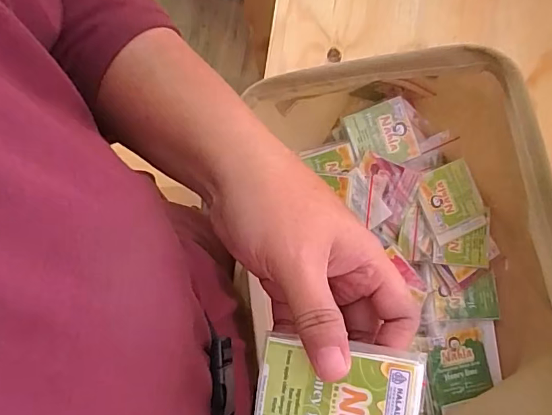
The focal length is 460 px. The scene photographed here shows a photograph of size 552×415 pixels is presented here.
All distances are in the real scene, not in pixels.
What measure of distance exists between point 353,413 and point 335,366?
2.6 cm

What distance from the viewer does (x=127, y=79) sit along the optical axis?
0.806ft

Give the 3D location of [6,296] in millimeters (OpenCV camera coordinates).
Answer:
(-75, 25, 133)

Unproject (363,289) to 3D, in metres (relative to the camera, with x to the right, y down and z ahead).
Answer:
(0.041, 0.038, 0.206)

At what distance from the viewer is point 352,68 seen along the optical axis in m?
0.415

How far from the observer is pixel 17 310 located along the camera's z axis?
0.136 metres

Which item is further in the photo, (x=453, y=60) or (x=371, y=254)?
(x=453, y=60)

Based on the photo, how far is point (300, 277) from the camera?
18.8cm

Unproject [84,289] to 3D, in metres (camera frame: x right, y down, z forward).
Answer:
(-0.060, 0.027, 0.149)

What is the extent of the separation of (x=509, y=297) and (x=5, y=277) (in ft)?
1.622

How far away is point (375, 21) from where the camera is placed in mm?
628

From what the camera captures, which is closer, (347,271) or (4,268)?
(4,268)

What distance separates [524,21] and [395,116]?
0.267 meters

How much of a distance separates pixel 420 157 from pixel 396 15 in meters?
0.241

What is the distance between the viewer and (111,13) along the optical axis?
257 millimetres

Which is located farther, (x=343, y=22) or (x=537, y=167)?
(x=343, y=22)

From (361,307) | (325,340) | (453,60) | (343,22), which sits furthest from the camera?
(343,22)

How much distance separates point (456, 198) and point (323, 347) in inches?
14.03

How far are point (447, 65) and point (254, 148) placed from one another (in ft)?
0.925

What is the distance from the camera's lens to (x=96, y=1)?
0.261 meters

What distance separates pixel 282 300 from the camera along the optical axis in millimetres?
239

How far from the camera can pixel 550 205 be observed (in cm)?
35.9

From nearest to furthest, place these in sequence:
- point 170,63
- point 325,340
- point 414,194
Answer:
point 325,340 → point 170,63 → point 414,194
